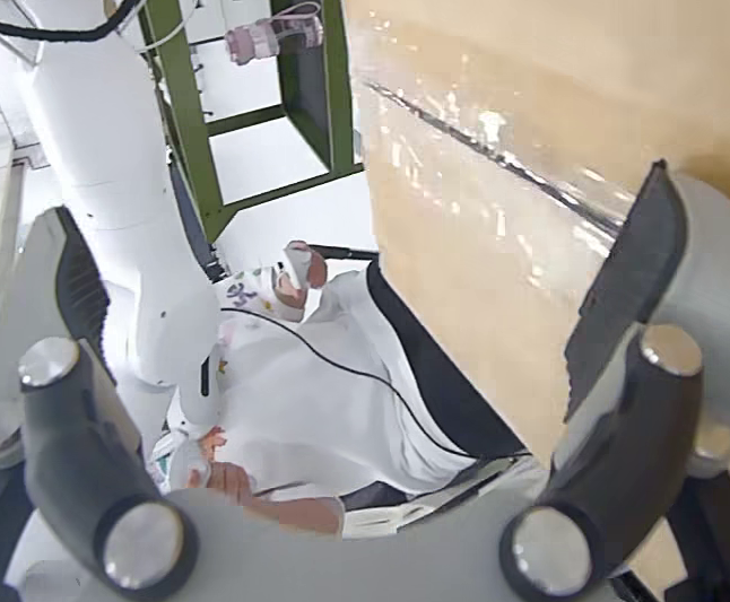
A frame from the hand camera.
How far back from the lens is the surface at [318, 45]?
Answer: 40.3 inches
is the surface at [485, 290] nearer to camera compared to the surface at [566, 202]
Answer: No
Find which of the surface at [208, 337] and the surface at [26, 1] lies farther from the camera.
Answer: The surface at [208, 337]
